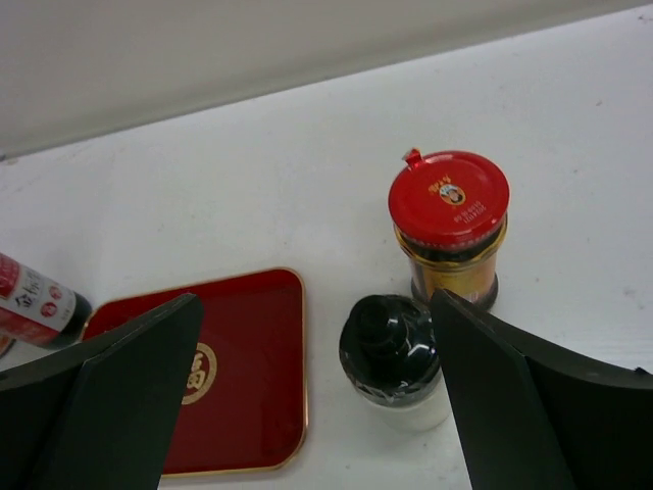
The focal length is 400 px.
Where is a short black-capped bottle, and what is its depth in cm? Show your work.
Position in the image: (44, 313)
Edge pixels: (17, 338), (48, 277)
Span in the image = √((48 − 17)² + (338 − 277)²) = 68 px
True span ≈ 6.3 cm
Depth = focal length × true span / span in the image = 400 × 6.3 / 68 = 37.1 cm
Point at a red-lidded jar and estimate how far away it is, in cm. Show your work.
Position in the image: (447, 199)
Edge pixels: (393, 220), (505, 233)
Span in the image = √((505 − 393)² + (233 − 220)²) = 113 px
True span ≈ 6.4 cm
Depth = focal length × true span / span in the image = 400 × 6.4 / 113 = 22.7 cm
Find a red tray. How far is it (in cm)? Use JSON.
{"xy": [243, 415], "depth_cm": 32.7}
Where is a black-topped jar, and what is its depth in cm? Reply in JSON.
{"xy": [389, 352], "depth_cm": 19.7}
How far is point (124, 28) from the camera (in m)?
0.520
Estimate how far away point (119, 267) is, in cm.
46.3
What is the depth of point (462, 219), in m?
0.212
